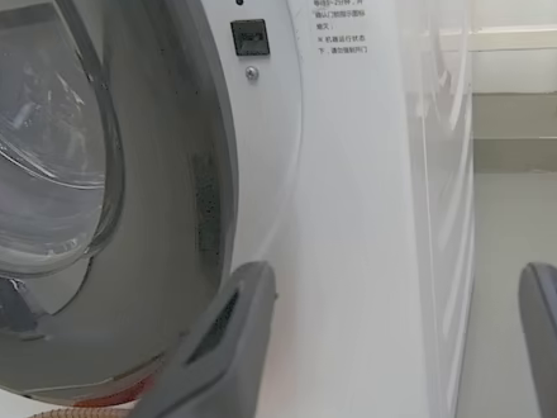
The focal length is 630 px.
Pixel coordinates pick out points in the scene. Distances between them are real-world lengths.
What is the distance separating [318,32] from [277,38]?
3.6 centimetres

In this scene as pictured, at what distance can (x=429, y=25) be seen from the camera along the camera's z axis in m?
0.43

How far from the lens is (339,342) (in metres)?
0.47

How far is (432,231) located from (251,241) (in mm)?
134

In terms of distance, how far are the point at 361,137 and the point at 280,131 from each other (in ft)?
0.20

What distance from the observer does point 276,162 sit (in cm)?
42.7

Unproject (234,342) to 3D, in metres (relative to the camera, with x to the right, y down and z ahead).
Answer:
(-0.006, 0.020, 0.093)

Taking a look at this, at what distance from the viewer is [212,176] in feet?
1.17

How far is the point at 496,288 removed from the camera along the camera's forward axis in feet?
2.86

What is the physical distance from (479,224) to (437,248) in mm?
583

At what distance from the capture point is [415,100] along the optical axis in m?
0.39

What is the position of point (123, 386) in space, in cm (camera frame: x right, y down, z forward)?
(-11.2, 13.1, 47.2)

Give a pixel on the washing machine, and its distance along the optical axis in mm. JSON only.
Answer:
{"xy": [338, 255], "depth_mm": 430}

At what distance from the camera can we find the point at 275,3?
376 mm

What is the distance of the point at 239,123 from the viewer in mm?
427
